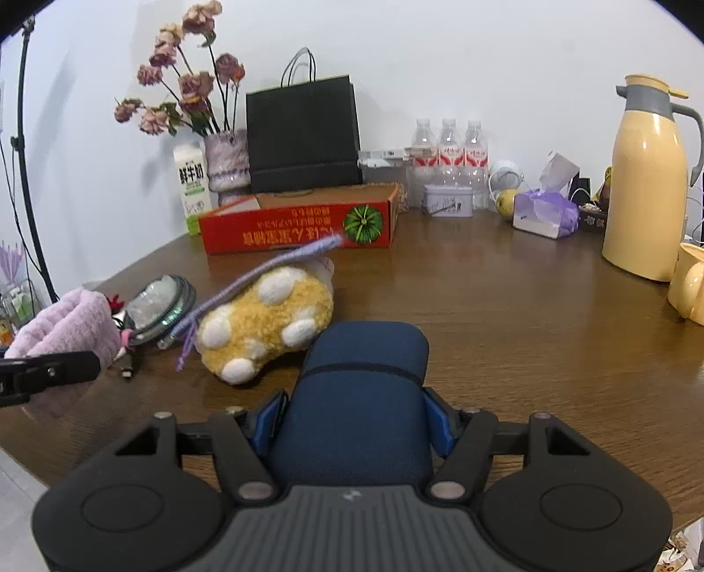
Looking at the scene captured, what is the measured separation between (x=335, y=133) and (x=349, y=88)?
10.9 centimetres

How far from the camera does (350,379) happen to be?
128mm

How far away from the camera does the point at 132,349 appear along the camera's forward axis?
0.837ft

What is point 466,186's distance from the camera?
2.218 feet

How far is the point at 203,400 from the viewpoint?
21.2 centimetres

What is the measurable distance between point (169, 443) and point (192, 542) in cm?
3.7

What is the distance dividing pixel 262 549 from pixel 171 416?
0.057 metres

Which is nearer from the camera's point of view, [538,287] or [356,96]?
[538,287]

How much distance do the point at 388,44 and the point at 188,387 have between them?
0.839 meters

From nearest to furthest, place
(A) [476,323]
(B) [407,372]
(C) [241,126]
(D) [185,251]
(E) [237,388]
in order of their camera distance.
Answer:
(B) [407,372], (E) [237,388], (A) [476,323], (D) [185,251], (C) [241,126]

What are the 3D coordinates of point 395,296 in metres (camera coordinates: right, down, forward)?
(0.044, -0.021, 0.336)

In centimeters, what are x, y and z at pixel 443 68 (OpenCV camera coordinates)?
(22.1, -60.5, 60.6)

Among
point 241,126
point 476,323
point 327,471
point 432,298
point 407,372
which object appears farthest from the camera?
point 241,126

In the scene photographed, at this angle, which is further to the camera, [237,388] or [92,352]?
[237,388]

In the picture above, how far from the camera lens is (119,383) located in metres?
0.230

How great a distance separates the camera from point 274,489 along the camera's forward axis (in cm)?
5.6

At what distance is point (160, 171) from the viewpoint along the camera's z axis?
82.0cm

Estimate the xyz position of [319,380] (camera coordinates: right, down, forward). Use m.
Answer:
(-0.013, 0.025, 0.130)

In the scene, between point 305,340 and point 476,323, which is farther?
point 476,323

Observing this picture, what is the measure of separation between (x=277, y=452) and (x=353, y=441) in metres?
0.026

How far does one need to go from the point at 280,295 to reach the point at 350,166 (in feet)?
1.820

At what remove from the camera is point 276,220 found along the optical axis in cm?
48.4

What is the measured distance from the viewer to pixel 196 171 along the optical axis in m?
0.671
